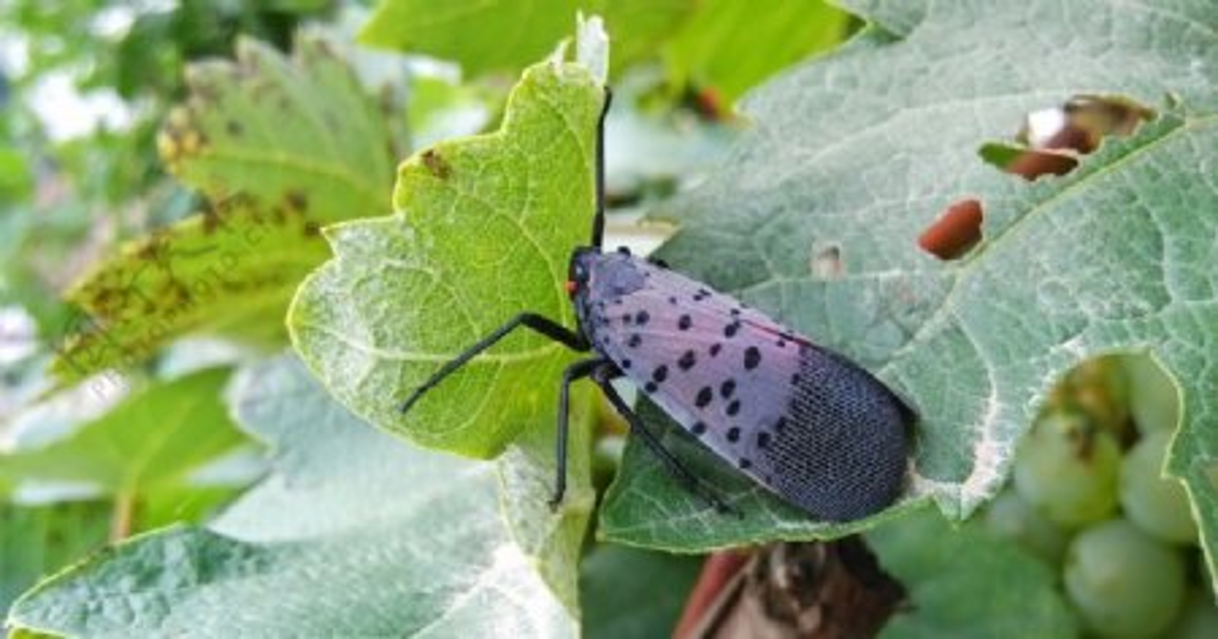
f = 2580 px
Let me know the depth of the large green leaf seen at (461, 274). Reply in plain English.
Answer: I'd estimate 156 mm.
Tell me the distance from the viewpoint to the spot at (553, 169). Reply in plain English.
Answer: 158 mm or so.
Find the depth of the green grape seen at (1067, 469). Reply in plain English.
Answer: About 188 mm.
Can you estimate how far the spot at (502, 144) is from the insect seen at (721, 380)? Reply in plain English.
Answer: roughly 25 mm
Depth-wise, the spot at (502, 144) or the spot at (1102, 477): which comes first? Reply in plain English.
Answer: The spot at (502, 144) is closest.
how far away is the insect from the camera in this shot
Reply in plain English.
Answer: It's roughly 171 mm from the lens.
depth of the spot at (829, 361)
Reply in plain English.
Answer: It's roughly 164 mm from the lens.
